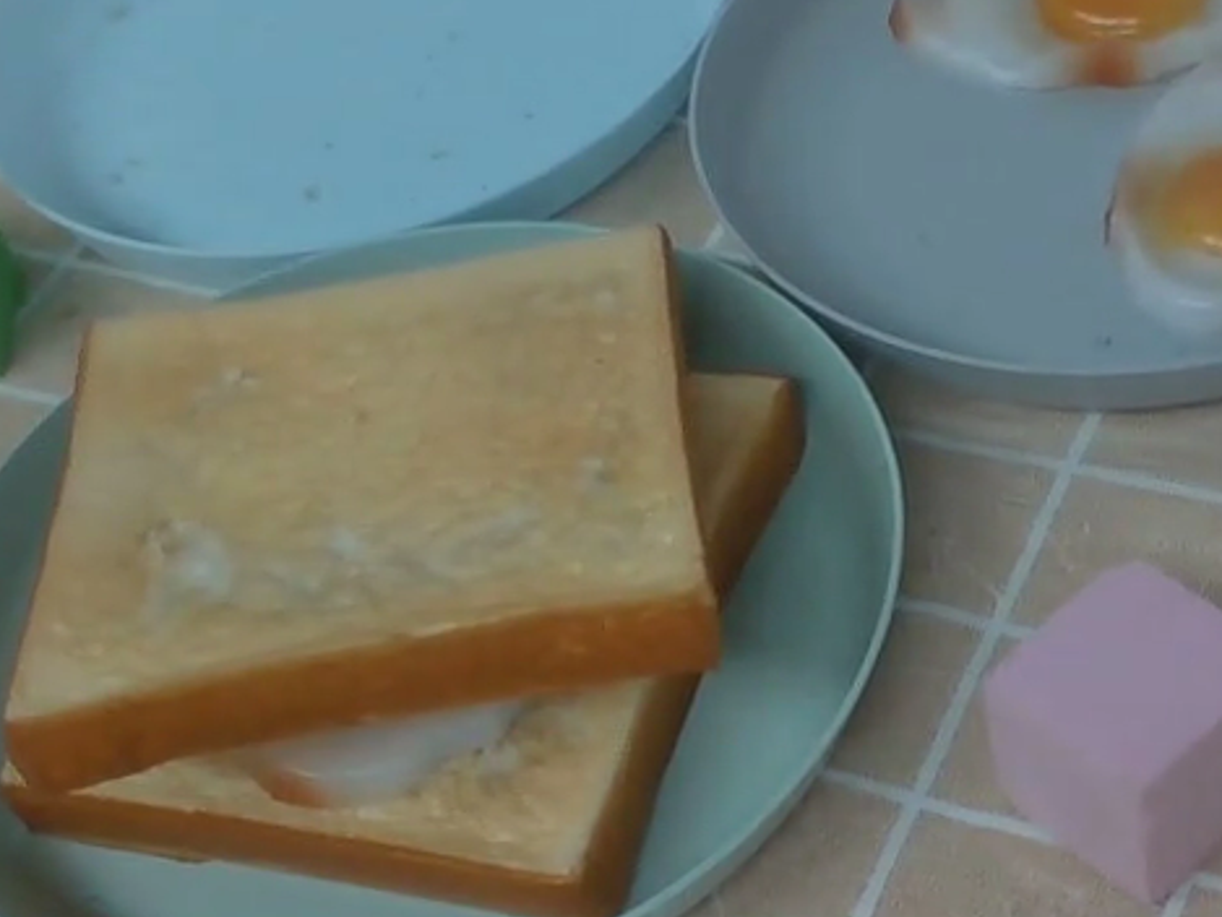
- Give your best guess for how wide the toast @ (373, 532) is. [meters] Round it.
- 0.11 meters.
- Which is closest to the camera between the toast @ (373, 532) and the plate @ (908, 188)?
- The toast.
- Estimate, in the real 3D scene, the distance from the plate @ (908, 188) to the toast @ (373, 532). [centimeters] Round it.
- 16 centimeters.
